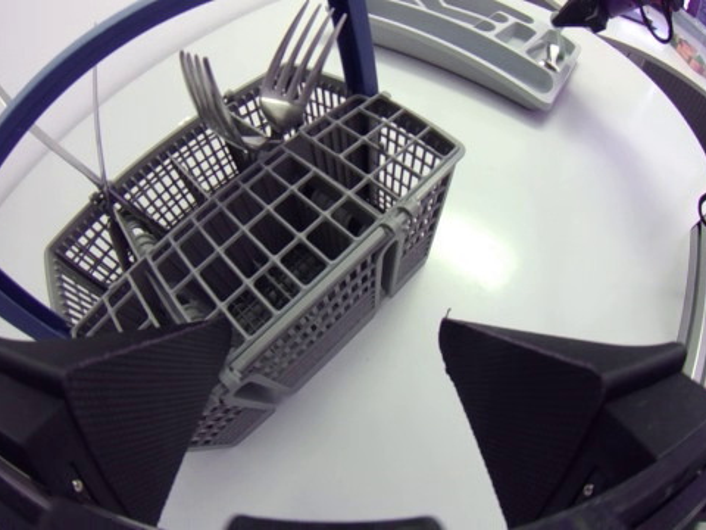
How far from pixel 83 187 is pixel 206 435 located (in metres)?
0.389

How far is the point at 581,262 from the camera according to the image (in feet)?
0.826

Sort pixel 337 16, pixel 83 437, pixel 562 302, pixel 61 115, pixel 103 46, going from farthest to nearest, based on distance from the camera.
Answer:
pixel 61 115, pixel 562 302, pixel 337 16, pixel 103 46, pixel 83 437

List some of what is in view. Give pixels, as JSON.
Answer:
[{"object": "forks", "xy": [296, 59]}, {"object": "blue carry handle", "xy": [0, 140]}, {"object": "basket", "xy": [274, 252]}]

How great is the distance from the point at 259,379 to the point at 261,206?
8.2 centimetres

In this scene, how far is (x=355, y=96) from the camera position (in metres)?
0.178

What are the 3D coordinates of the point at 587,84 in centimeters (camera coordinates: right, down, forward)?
(38.8, -27.9, 38.2)

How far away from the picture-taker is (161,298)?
13.8cm

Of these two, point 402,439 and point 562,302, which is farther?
point 562,302

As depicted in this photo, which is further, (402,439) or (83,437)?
(402,439)

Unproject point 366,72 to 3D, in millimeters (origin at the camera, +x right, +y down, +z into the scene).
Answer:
(9, -109, 168)

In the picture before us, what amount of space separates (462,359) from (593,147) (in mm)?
388

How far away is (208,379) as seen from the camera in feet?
0.293

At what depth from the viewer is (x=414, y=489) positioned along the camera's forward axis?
0.186 m

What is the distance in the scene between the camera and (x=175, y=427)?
68 mm

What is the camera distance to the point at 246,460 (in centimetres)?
19.8

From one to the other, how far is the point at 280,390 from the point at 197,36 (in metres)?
0.691

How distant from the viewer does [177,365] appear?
0.072 m
